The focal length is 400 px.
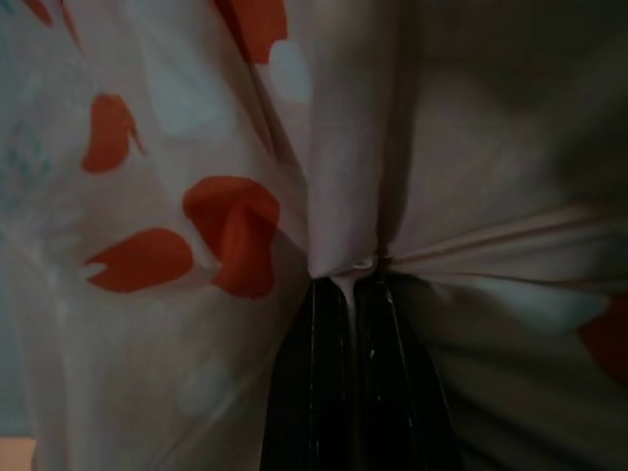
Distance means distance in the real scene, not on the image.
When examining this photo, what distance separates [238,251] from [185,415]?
0.034 metres

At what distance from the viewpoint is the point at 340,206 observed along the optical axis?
0.080 metres

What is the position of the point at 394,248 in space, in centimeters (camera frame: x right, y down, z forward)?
(1.7, 0.3, 8.6)

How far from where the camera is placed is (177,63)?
9.2cm

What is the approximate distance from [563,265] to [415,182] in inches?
1.21

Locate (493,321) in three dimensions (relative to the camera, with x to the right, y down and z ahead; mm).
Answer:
(35, 17, 79)

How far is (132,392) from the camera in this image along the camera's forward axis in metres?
0.079

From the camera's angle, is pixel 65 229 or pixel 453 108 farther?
pixel 65 229

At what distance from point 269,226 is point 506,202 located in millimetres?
48

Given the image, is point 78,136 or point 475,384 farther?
point 78,136

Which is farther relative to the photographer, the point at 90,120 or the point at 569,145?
the point at 90,120

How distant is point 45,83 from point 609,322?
0.534ft

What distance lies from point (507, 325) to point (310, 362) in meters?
0.039

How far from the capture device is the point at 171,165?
0.322 feet

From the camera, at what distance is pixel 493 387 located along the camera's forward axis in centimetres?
7.7

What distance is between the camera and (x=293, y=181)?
0.089 m

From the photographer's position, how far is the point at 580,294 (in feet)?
0.234

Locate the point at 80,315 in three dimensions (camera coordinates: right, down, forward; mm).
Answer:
(-53, 18, 90)

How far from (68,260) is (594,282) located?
0.119 metres

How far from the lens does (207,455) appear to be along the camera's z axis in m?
0.074

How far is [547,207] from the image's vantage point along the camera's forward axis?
0.071 meters
